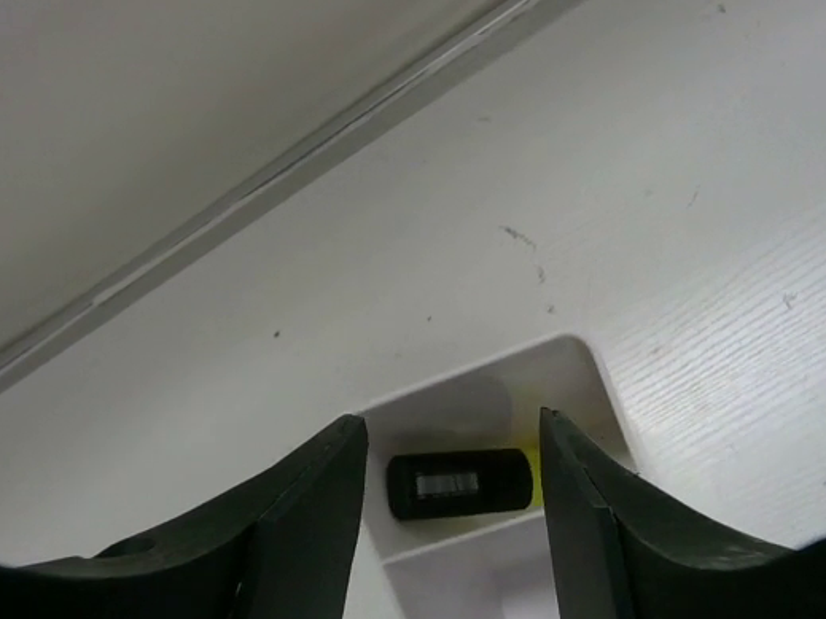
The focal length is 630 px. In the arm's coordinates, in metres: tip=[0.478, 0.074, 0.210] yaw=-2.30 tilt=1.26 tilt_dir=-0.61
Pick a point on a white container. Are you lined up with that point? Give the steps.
White container: at (468, 578)
Where the gripper would land, going straight down: (594, 505)
Gap right in the image ≈ -0.053 m
Gap up in the image ≈ -0.034 m
Image right, in the arm's axes = (cos(yaw), sin(yaw)) = (cos(-2.30), sin(-2.30)) = (-0.666, -0.746)
Image up, in the arm's axes = (-sin(yaw), cos(yaw)) = (0.746, -0.666)
Move = gap right × image right + gap up × image up = -0.053 × (-0.666, -0.746) + (-0.034) × (0.746, -0.666) = (0.010, 0.062) m
Goal = tip + move = (0.478, 0.074) + (0.010, 0.062) = (0.488, 0.136) m
Length of the move = √(0.010² + 0.062²) = 0.063 m
Lined up (within 0.02 m)? 0.063 ≥ 0.02, so no
